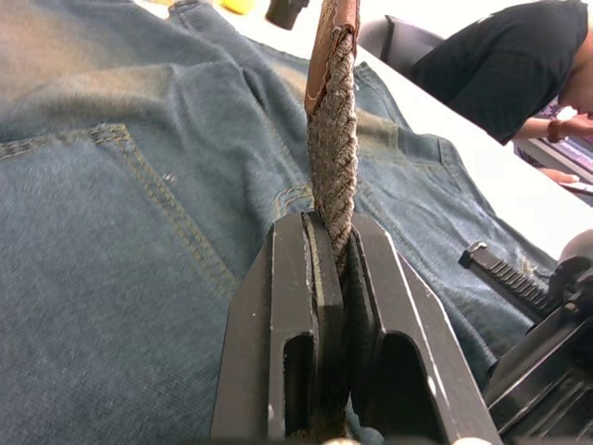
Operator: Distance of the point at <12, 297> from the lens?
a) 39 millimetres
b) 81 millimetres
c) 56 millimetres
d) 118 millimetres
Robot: d
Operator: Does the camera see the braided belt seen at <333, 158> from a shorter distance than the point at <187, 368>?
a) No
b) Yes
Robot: b
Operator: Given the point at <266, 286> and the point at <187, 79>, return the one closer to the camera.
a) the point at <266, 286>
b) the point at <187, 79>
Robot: a
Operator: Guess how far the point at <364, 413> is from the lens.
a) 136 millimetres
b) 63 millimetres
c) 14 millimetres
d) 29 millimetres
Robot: b
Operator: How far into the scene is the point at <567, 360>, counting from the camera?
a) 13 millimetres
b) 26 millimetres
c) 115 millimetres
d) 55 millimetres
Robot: c
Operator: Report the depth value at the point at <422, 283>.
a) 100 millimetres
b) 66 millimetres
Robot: b
